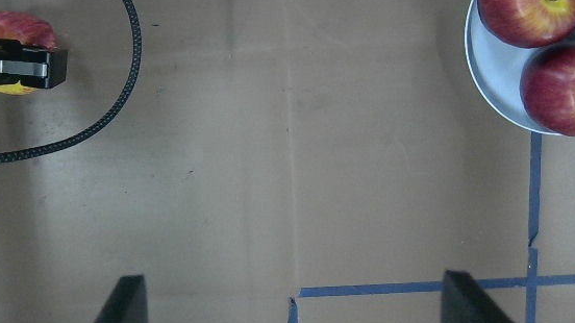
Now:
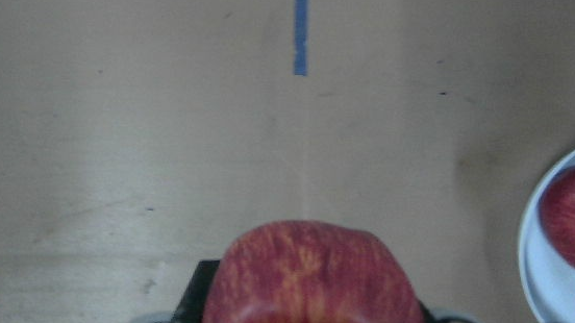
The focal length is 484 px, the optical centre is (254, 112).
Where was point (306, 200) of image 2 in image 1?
[285, 11]
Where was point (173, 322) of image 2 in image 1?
on the gripper
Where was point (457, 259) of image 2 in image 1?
[414, 56]
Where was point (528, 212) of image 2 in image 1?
[470, 6]
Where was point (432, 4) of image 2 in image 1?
out of view
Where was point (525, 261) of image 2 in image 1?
[469, 49]
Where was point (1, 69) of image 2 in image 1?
out of view
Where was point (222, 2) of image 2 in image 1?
out of view
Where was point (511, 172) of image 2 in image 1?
out of view
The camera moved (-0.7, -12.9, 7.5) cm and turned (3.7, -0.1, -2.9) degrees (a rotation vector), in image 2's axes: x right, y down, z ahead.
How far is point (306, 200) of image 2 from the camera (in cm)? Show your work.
In image 1: (285, 11)
Lens distortion: small
Corrected for the turn = (285, 11) rotated by (-3.7, 0.1, 2.9) degrees = (290, 45)
Disparity in y = 45 − 200 = -155 px
Pixels from centre = 45 − 112 = -67 px
Depth = (focal length × move down − pixels from centre × move ahead) / disparity = (484 × (-12.9) − (-67) × 7.5) / (-155) = (-6243.6 − (-502.5)) / (-155) = -5741.1 / (-155) = 37.0 cm
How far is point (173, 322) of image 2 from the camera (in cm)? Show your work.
In image 1: it moves with the camera, so can't triangulate
Estimated depth ≈ 11.7 cm
